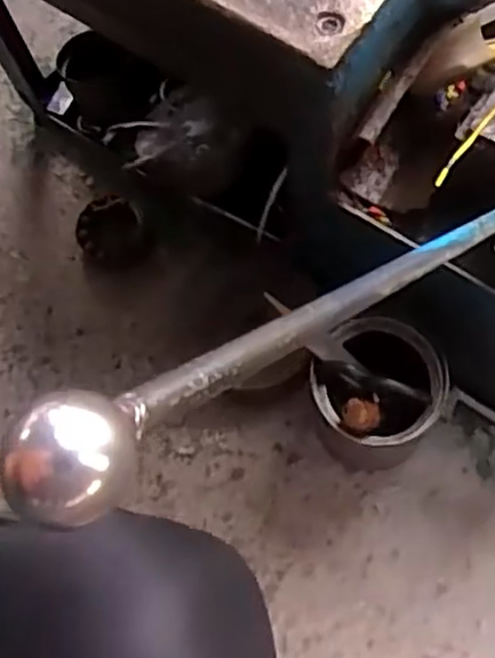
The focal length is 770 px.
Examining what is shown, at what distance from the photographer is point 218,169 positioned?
871mm

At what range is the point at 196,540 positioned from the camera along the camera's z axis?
0.39 metres

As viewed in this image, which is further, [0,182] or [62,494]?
[0,182]

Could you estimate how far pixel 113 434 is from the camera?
18.2 cm

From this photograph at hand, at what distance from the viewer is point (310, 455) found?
841 mm

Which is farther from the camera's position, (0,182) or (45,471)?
(0,182)

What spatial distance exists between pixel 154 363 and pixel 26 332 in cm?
15.0

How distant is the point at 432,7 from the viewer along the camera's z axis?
0.56 meters

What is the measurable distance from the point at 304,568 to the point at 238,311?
0.870 feet

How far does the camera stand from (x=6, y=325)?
918mm

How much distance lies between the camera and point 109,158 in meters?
0.93

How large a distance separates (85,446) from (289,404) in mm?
676

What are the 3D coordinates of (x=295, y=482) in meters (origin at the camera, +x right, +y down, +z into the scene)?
(0.051, 0.155, 0.840)

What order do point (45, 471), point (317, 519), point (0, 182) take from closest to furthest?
point (45, 471)
point (317, 519)
point (0, 182)

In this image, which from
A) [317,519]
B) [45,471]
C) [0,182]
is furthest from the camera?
[0,182]

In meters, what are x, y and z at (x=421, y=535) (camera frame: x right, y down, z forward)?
(0.176, 0.203, 0.811)

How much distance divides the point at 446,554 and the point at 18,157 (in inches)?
26.82

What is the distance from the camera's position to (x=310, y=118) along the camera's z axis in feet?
1.80

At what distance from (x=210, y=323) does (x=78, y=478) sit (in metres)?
0.70

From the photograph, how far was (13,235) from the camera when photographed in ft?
3.10

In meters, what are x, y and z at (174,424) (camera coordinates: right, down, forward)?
(-0.079, 0.100, 0.885)

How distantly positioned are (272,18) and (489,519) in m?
0.56
